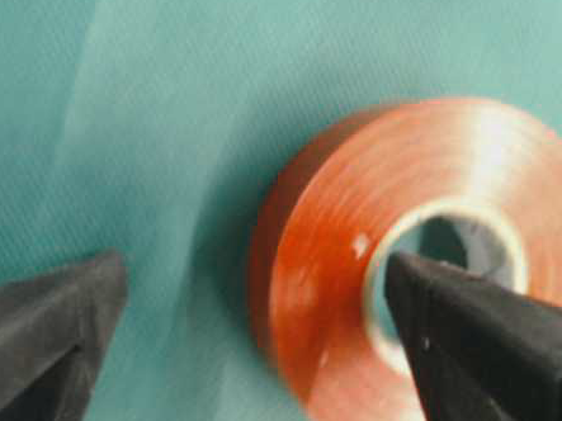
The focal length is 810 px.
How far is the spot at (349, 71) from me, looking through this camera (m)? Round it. 0.17 m.
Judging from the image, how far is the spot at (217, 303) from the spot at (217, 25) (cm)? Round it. 6 cm.
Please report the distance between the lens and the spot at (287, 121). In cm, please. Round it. 17 cm.
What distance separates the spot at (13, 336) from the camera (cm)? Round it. 11 cm.
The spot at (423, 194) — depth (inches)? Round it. 6 in.
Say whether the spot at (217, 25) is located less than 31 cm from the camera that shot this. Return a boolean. True
